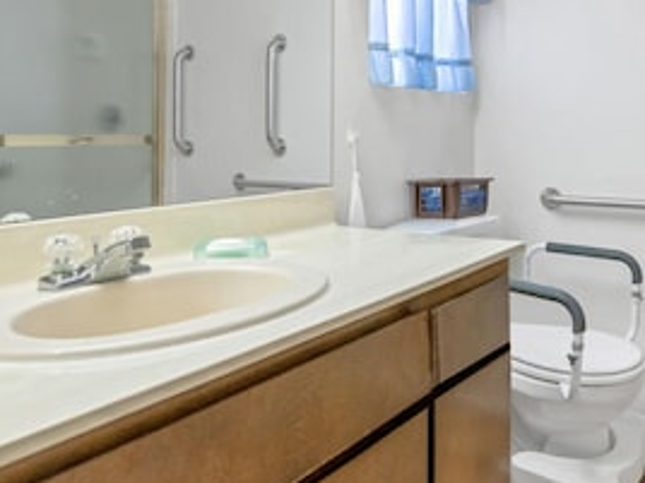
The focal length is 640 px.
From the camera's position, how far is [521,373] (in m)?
1.69

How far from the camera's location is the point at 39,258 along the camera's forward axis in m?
1.28

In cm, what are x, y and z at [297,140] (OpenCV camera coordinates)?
(-5, -27, 171)

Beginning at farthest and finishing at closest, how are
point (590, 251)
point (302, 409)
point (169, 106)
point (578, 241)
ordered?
point (578, 241) > point (590, 251) > point (169, 106) > point (302, 409)

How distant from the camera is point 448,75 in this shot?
2.08 metres

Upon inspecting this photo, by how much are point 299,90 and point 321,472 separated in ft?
3.28

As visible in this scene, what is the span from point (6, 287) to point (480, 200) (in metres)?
1.44

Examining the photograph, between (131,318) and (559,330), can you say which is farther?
(559,330)

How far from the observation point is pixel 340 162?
184cm

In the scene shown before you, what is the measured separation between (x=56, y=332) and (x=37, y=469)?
44cm

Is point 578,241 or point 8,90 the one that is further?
point 578,241

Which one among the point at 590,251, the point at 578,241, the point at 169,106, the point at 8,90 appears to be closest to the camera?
the point at 8,90

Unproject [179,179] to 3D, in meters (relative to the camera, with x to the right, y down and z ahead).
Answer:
(-0.28, -0.14, 1.49)

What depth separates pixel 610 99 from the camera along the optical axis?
6.55ft

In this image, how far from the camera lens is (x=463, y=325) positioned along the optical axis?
4.12 feet

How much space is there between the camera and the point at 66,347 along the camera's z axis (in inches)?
32.7

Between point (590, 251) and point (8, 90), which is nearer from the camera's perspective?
point (8, 90)

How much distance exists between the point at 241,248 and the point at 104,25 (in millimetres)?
503

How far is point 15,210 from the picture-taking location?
4.11 ft

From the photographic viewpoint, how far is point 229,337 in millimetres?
870

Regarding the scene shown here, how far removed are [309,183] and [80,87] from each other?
2.03ft

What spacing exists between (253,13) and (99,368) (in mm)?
1042

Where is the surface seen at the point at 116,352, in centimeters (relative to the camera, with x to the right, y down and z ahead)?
(-21, 11, 83)
